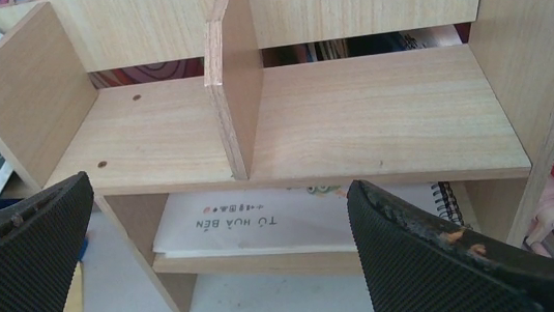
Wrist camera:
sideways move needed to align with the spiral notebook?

right by 3.3 cm

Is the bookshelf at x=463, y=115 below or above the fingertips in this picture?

above

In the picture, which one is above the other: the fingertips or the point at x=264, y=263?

the fingertips

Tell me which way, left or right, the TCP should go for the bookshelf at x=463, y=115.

right

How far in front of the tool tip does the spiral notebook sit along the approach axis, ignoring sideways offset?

roughly 11.7 cm

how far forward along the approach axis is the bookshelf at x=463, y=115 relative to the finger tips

roughly 12.2 cm

